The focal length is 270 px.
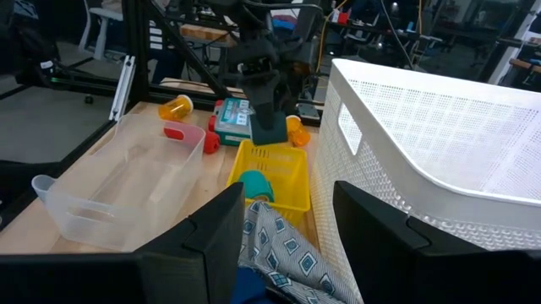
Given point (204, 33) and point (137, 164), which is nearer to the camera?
point (137, 164)

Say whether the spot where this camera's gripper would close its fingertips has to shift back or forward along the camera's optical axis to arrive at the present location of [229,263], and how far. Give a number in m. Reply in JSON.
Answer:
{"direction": "back", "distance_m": 0.030}

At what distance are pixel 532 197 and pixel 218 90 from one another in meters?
0.623

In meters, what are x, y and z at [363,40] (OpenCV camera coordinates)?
(1.175, -1.381, 3.394)

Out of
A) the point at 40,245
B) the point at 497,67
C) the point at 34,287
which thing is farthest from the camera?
the point at 497,67

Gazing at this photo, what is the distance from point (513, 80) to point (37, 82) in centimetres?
373.8

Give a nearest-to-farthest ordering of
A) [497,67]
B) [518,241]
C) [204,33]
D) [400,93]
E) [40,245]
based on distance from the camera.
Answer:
[518,241], [40,245], [400,93], [204,33], [497,67]

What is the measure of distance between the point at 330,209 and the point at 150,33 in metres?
0.595

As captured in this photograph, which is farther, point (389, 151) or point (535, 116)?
point (535, 116)

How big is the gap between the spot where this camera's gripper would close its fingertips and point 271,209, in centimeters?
23.0

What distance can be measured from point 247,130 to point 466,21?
14.537 feet

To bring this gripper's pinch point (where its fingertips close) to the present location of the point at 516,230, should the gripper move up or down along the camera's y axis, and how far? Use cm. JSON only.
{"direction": "down", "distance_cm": 2.9}

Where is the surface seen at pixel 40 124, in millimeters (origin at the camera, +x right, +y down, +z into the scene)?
(-1499, -184, 1799)

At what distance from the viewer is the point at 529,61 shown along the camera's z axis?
263.2cm

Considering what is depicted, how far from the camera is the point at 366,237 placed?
80mm

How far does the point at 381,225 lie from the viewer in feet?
0.233

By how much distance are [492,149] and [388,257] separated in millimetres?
526

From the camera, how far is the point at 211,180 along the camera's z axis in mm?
466

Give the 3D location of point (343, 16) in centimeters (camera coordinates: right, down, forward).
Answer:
(95.1, -171.4, 345.0)

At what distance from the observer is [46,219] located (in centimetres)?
34.7

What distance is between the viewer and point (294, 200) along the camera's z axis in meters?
0.440

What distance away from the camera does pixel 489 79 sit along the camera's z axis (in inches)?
140.48

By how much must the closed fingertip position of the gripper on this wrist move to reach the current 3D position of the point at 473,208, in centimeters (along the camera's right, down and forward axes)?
(10.6, 1.3, 4.5)

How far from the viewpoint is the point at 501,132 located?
1.458ft

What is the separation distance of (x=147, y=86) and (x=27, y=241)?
43.1 centimetres

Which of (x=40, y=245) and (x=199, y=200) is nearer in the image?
(x=40, y=245)

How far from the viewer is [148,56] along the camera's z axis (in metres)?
0.630
